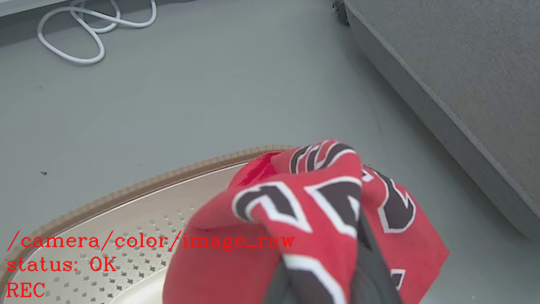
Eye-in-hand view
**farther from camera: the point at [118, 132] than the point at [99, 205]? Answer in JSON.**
{"answer": true}

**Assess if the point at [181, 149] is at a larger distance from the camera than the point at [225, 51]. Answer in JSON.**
{"answer": false}

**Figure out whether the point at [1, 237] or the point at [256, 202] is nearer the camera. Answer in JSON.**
{"answer": "point at [256, 202]"}

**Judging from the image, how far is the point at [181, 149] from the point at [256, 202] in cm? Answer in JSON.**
{"answer_cm": 46}

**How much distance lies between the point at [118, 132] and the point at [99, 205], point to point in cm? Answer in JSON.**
{"answer_cm": 26}

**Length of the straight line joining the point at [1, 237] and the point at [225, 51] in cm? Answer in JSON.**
{"answer_cm": 42}

